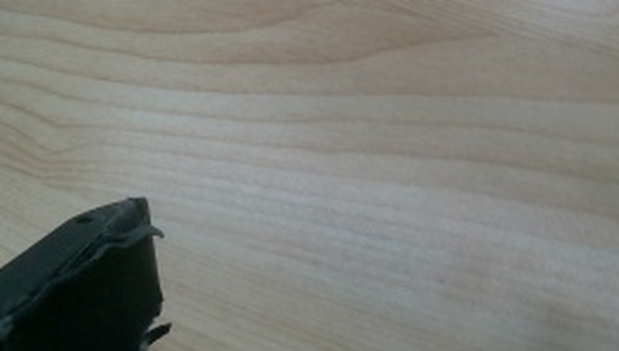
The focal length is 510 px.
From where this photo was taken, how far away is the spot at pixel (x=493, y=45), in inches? Around 6 in.
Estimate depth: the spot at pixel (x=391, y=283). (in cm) About 13 cm.
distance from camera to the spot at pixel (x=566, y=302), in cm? 12 cm or so.
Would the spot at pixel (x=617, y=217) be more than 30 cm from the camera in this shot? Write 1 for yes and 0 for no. 0
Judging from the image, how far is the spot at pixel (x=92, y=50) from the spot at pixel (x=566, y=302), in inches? My estimate is 6 in.
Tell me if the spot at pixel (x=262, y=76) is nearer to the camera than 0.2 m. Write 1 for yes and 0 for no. 1
